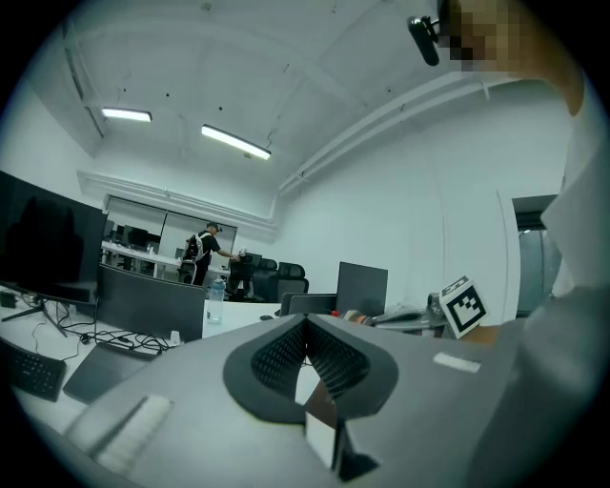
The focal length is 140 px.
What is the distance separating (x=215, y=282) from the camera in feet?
2.294

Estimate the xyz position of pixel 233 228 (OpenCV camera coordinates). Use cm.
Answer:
(-180.2, -39.0, 345.1)

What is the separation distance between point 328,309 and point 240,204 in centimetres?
332.3

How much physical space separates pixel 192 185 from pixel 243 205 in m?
1.318

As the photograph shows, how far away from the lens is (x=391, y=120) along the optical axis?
1.159m

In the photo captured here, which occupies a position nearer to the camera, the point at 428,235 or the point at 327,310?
the point at 327,310

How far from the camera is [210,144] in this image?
2496 mm

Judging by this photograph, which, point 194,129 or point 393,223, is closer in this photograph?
point 393,223

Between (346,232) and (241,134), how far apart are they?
107.97 inches

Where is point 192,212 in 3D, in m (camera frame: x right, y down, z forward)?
(-2.693, -0.755, 2.896)

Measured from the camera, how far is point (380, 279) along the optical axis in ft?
3.253

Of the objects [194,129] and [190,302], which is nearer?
[190,302]

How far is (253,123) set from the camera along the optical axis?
2.080 metres

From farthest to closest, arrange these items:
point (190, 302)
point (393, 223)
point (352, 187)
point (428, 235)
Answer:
point (352, 187)
point (393, 223)
point (428, 235)
point (190, 302)

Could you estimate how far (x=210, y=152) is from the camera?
275.0 centimetres

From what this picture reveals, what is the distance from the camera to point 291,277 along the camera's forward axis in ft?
5.089

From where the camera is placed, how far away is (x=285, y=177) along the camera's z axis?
3.595 metres

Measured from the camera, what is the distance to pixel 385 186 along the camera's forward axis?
4.825 ft

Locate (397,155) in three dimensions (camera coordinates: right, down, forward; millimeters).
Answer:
(1102, -1038, 1370)

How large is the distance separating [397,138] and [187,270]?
11.600ft

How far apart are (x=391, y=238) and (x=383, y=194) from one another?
53.4 centimetres

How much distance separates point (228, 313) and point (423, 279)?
153.1cm

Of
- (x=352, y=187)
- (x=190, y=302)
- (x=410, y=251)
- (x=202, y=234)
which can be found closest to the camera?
(x=190, y=302)
